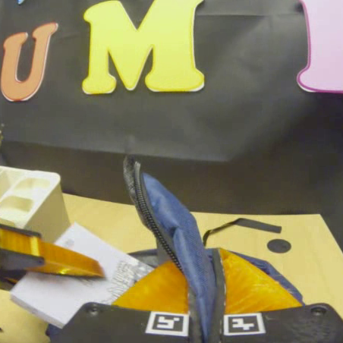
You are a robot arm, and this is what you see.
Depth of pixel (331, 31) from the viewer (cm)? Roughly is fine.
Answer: approximately 37 centimetres
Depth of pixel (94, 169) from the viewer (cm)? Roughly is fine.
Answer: approximately 71 centimetres
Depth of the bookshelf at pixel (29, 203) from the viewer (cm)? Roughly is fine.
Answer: approximately 41 centimetres
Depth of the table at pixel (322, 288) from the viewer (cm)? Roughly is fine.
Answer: approximately 35 centimetres
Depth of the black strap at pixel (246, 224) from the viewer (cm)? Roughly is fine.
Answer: approximately 60 centimetres
